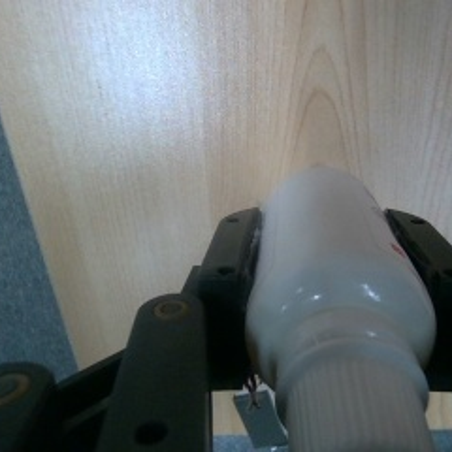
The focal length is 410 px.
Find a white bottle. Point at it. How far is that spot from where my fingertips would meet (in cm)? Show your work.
Where the fingertips would meet: at (312, 249), depth ≈ 11.2 cm
White bottle: at (339, 309), depth ≈ 6.6 cm
Ahead = object depth - fingertip depth = 6.6 - 11.2 = -4.6 cm
Right of the fingertips ≈ 0.1 cm
Down from the fingertips ≈ 0.7 cm
Distance = sqrt(ahead^2 + right^2 + down^2) = sqrt((-4.6)^2 + 0.1^2 + 0.7^2) = 4.7 cm
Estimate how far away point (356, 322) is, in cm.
6.4
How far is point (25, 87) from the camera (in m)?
0.154
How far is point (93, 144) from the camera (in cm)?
16.5
